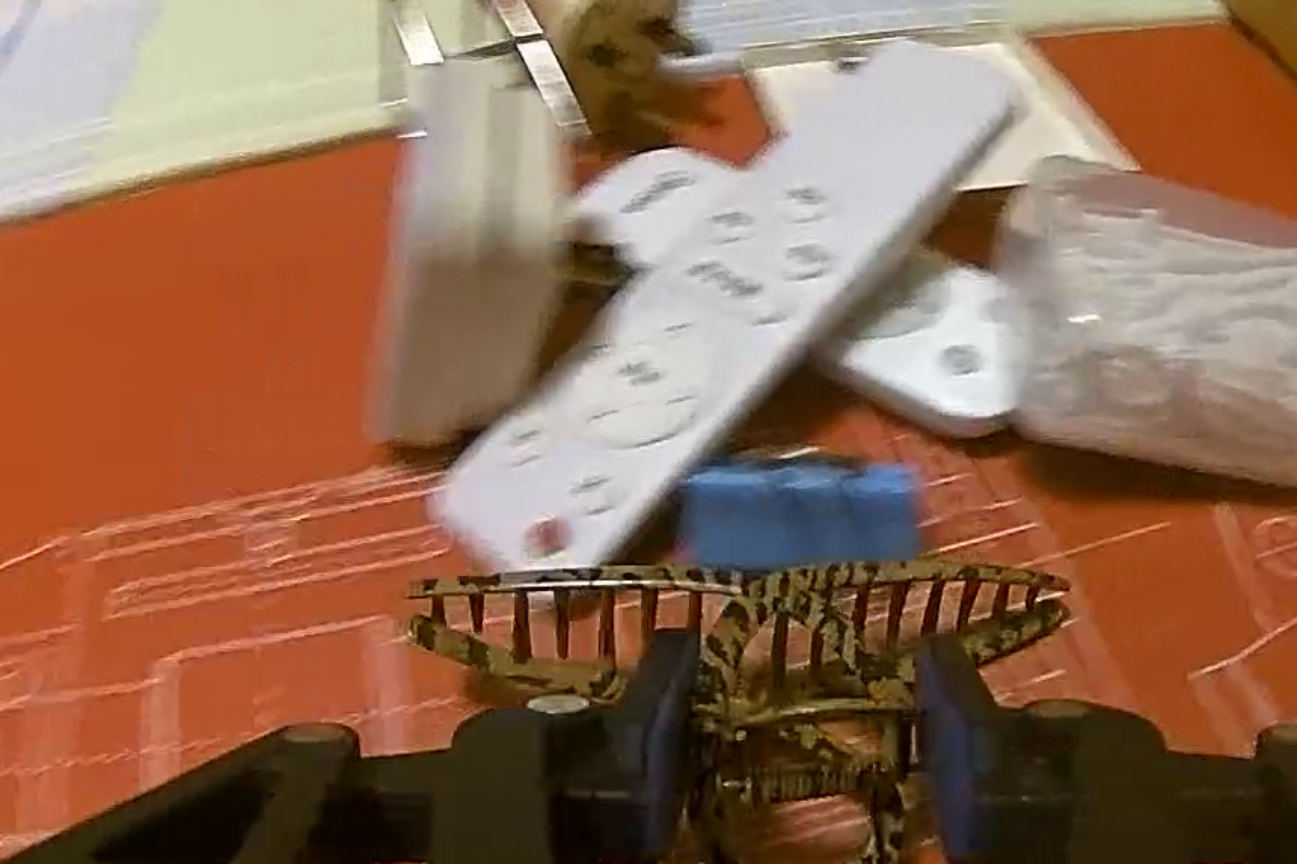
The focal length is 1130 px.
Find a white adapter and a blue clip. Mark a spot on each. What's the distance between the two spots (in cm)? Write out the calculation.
White adapter: pixel (457, 266), depth ≈ 18.6 cm
Blue clip: pixel (794, 510), depth ≈ 19.0 cm
Gap in the image plane ≈ 7.1 cm
Depth gap = 19.0 − 18.6 = 0.4 cm
Straight-line distance = √(gap in the image plane² + depth gap²) = √(7.1² + 0.4²) = 7.1 cm
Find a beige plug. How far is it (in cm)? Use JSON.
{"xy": [608, 47], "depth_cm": 27.9}
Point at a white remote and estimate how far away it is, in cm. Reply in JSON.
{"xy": [736, 288], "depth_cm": 21.4}
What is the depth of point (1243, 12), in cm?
35.5
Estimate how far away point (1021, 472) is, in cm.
21.9
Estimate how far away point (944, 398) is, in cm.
21.6
